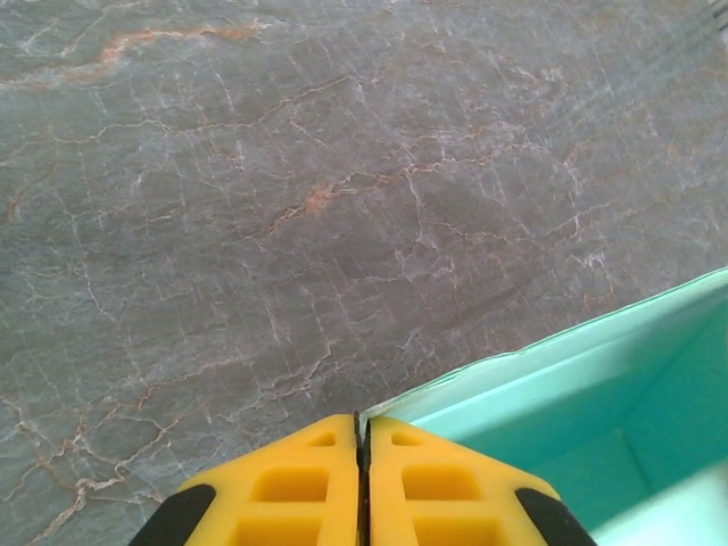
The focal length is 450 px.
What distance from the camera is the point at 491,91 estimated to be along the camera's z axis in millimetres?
315

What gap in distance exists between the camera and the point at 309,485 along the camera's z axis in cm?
7.1

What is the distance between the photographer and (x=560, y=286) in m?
0.290

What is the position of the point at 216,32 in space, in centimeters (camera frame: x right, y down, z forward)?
(-7.3, -12.5, 22.9)

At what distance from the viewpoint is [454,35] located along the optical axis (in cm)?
31.5

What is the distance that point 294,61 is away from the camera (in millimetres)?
246

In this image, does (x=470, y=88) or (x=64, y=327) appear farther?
(x=470, y=88)

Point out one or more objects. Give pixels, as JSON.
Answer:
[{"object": "box", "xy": [592, 410]}]

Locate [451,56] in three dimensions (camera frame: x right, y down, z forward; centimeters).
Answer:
(6.4, -15.0, 30.6)

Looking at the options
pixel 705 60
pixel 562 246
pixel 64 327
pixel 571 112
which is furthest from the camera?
pixel 705 60

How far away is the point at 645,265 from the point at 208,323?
321 mm

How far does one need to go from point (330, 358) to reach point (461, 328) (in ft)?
0.261

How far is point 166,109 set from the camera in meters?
0.205

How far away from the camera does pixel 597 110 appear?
0.371 meters

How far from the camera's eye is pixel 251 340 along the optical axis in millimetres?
193

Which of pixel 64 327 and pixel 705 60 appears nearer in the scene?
pixel 64 327

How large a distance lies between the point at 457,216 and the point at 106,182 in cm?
18.4

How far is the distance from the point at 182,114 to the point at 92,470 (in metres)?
0.154
